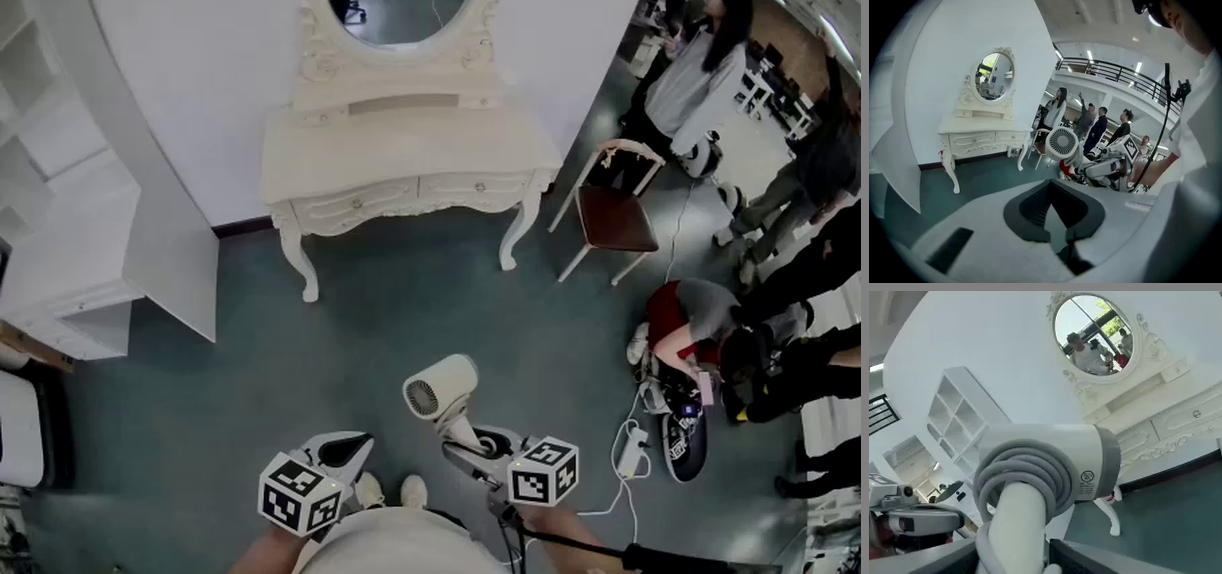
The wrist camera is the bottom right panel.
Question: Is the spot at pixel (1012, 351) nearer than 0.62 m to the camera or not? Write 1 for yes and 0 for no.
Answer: 0

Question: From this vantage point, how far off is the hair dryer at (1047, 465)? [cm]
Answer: around 10.9 cm

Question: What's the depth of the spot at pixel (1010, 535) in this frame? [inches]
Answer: around 2.8 in

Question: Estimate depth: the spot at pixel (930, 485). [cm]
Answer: around 297.6 cm

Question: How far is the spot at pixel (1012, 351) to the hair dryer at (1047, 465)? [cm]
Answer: around 137.9 cm

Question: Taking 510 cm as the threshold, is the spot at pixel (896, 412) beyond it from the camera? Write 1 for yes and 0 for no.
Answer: 0

